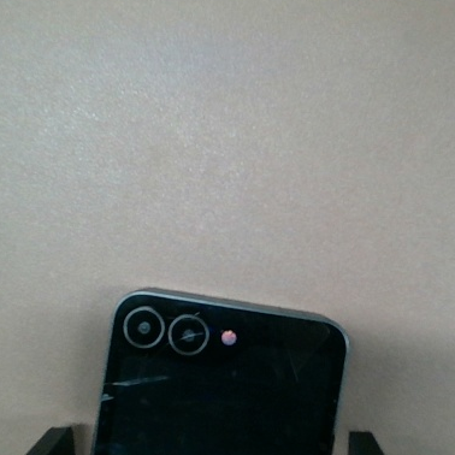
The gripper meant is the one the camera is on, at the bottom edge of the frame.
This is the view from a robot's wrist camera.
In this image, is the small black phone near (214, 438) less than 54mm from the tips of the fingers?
yes
